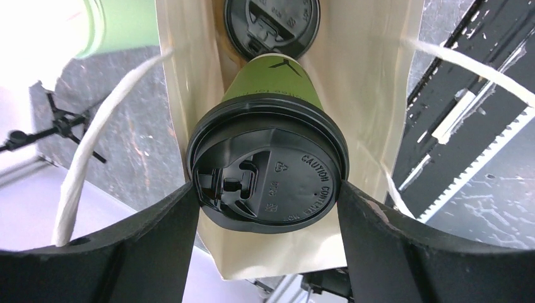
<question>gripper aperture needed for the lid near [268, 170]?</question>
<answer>Edge to edge, the lid near [268, 170] spans 8.0 cm.</answer>
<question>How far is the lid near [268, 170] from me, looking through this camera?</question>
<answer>In this image, the depth of the lid near [268, 170] is roughly 13.3 cm.</answer>
